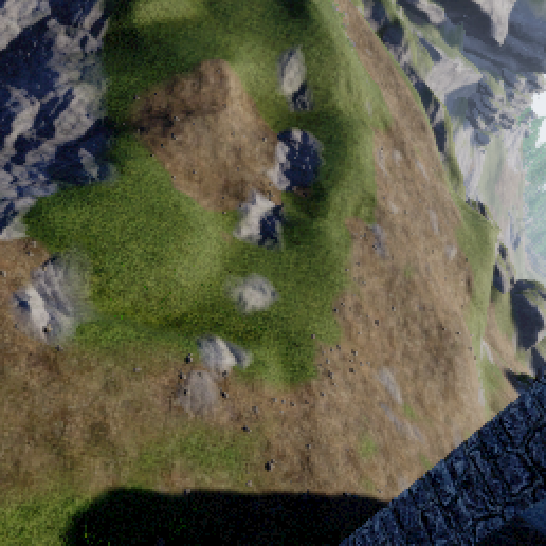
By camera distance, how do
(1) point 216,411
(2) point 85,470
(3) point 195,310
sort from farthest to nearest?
(3) point 195,310 → (1) point 216,411 → (2) point 85,470

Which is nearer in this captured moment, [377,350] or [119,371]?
[119,371]

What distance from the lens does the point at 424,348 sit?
36.7 m

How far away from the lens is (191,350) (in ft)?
87.0

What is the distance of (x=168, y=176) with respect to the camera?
33533 mm

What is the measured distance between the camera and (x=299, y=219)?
121 ft

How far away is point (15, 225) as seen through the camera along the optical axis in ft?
89.6

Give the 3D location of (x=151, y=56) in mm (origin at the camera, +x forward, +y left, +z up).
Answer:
(38280, 6714, 12379)

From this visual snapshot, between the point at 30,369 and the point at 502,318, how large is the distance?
53.0 metres

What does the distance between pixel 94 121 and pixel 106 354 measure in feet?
50.7

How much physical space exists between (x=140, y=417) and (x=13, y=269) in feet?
23.9

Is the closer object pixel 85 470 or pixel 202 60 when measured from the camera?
pixel 85 470

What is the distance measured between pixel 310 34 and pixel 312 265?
1852cm

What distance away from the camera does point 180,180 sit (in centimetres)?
3430

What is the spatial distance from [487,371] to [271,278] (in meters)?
23.1

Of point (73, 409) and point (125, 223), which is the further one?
point (125, 223)

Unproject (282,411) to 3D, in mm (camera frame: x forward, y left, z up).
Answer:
(26590, -508, -5144)

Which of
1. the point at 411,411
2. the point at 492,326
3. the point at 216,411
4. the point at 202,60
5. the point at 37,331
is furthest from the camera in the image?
the point at 492,326

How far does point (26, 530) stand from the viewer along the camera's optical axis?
18.6 meters

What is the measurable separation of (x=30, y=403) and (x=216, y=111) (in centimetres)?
2164

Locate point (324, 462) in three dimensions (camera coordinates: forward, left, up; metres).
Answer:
(25.81, -2.06, -6.87)

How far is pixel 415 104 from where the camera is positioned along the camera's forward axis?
5495cm

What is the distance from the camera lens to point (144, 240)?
97.6 feet
